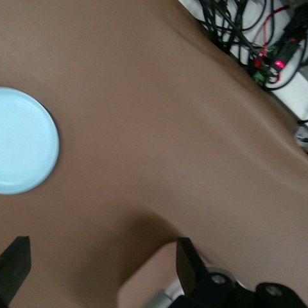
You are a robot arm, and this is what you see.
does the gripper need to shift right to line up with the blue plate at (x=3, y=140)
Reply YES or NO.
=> NO
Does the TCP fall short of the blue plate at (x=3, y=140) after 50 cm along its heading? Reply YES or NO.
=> NO
